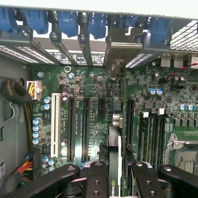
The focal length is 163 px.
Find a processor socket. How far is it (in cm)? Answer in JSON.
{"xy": [189, 154], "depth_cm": 24.1}
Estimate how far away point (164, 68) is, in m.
0.23
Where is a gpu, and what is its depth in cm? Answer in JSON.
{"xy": [114, 142], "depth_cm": 13.8}
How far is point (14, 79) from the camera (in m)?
0.19
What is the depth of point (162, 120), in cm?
23.1
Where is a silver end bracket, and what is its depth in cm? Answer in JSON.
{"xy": [117, 49], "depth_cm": 12.4}
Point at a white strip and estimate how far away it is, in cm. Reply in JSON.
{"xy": [54, 124], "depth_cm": 21.5}
